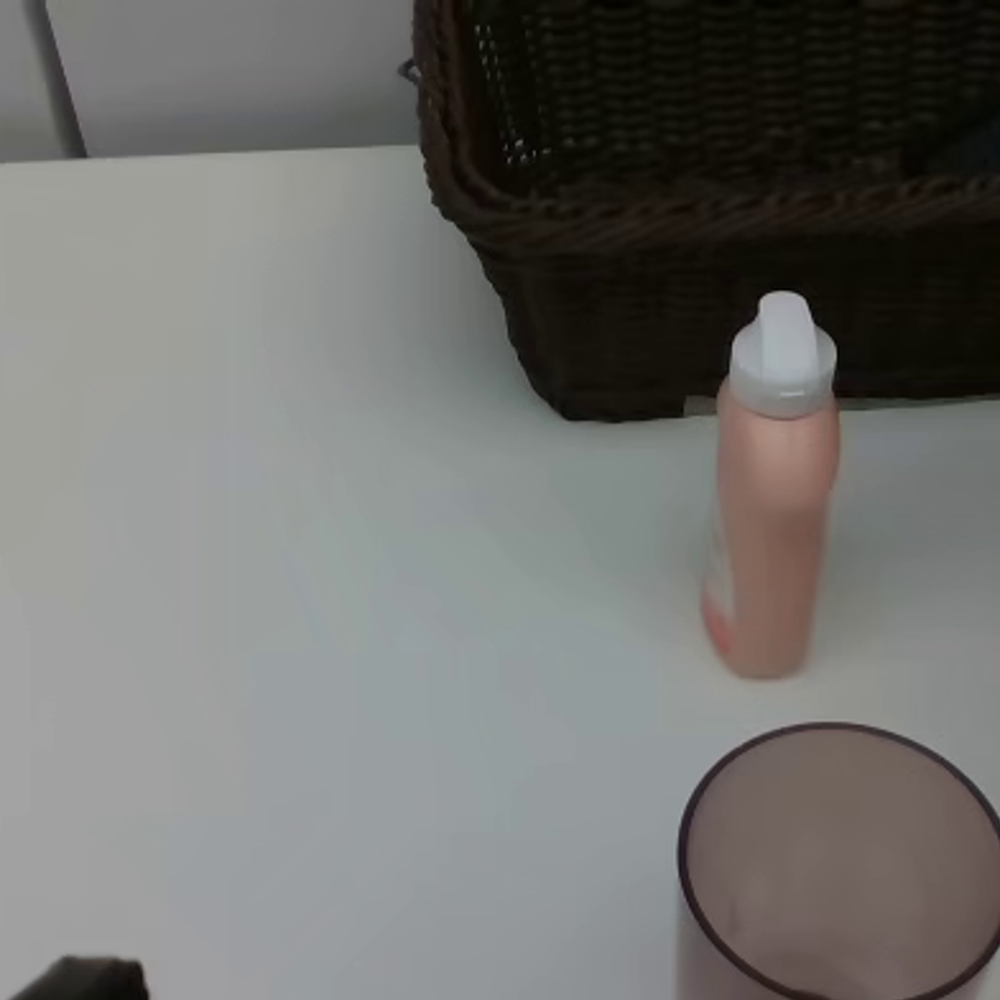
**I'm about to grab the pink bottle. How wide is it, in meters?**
I'd estimate 0.031 meters.

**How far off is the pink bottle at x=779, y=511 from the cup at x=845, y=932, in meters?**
Roughly 0.113 meters in a straight line.

